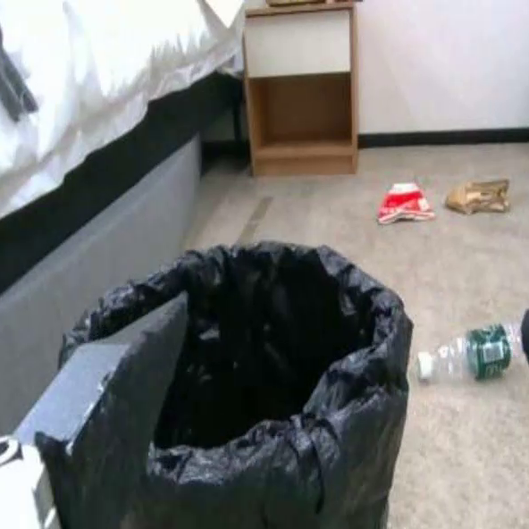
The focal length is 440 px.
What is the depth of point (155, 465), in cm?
23.4
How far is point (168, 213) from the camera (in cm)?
108.9
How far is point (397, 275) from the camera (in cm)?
103.6
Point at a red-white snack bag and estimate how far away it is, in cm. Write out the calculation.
Pixel: (405, 204)
Edge pixels: (382, 204), (426, 200)
Apparent span = √((426 - 382)² + (204 - 200)²) = 44 px
Actual span ≈ 13.7 cm
Distance from the camera = focal length × actual span / apparent span = 440 × 13.7 / 44 = 137.0 cm
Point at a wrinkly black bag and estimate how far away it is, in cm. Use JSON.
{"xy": [262, 503], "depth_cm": 24.2}
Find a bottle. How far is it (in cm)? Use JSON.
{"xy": [485, 351], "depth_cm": 71.5}
